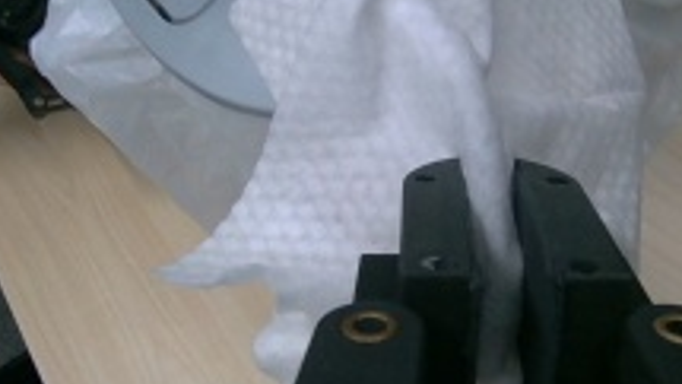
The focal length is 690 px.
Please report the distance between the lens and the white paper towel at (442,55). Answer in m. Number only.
0.115
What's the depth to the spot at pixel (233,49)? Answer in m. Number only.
0.210
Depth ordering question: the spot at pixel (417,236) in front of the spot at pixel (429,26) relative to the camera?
Yes
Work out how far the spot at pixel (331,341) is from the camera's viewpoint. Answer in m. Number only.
0.069
